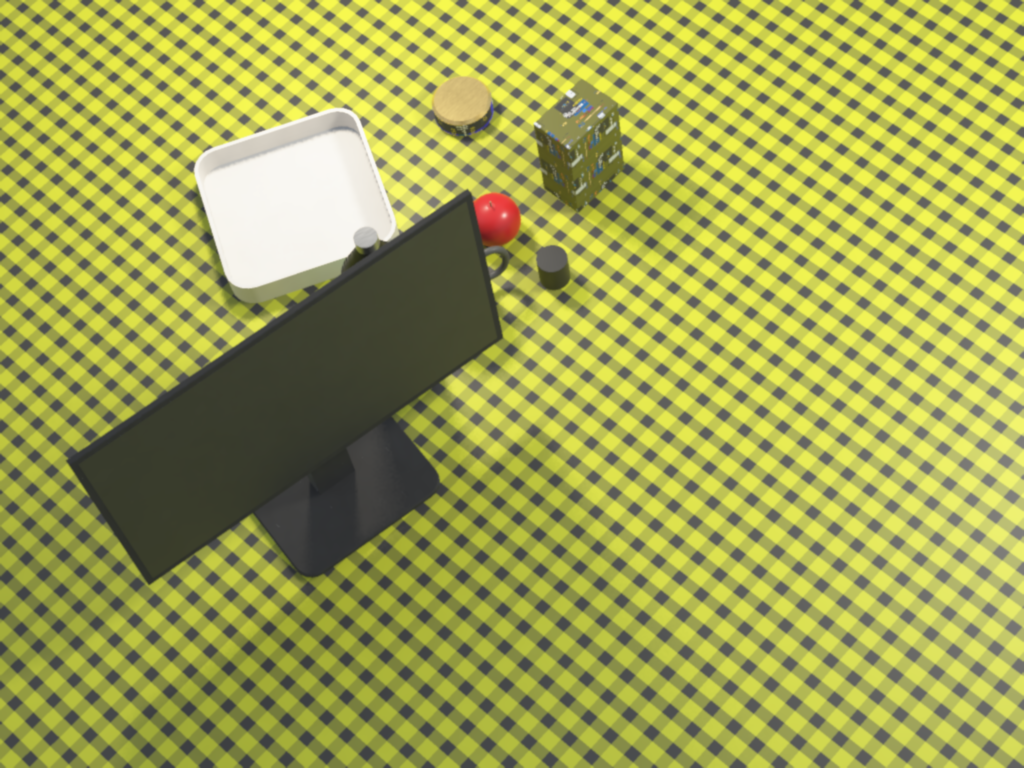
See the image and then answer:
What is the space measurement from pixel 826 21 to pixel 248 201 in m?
0.859

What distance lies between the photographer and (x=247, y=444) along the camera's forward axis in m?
2.445

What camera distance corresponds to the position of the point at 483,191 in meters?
2.875

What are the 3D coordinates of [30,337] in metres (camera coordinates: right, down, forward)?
(-0.660, -0.064, 2.839)

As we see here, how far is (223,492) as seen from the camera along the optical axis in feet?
8.166

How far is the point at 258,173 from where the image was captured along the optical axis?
2.926 metres

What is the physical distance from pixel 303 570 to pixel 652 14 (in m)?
0.973

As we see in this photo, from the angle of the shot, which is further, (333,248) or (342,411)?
(333,248)

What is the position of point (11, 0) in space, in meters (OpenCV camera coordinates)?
(-0.756, -0.579, 3.131)

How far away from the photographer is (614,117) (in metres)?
2.752

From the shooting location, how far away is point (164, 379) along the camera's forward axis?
2785 millimetres

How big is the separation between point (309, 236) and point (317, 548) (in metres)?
0.477

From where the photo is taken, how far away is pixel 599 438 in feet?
8.772

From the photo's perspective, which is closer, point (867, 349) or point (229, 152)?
point (867, 349)

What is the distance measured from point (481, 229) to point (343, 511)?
43.0 centimetres

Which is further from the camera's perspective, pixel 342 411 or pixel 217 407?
pixel 342 411

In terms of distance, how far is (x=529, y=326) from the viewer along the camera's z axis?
9.069 ft

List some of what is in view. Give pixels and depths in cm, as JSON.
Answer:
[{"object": "box", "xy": [579, 145], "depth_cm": 272.3}, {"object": "tray", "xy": [292, 203], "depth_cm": 289.6}]
